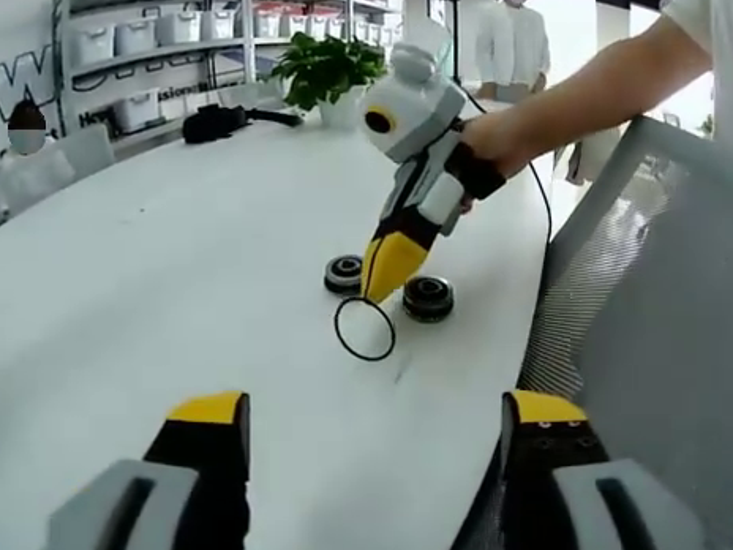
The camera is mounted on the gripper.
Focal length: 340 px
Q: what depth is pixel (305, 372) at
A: approx. 22.9 centimetres
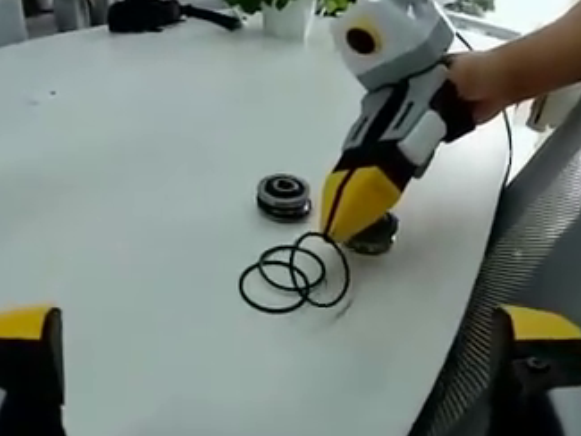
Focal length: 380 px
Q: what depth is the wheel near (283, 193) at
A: approx. 29.1 centimetres
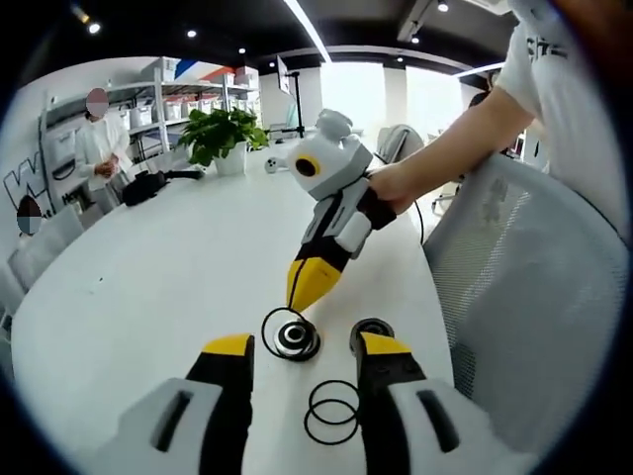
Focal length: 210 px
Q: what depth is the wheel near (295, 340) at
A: approx. 17.2 centimetres
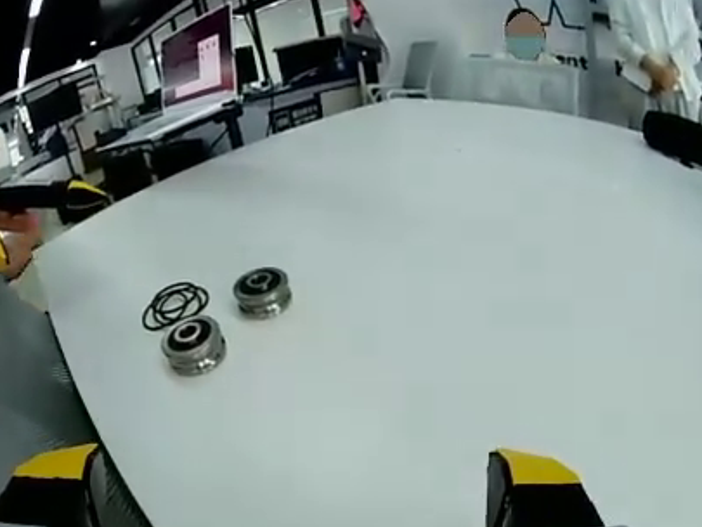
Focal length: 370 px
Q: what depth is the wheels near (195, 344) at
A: approx. 21.0 centimetres
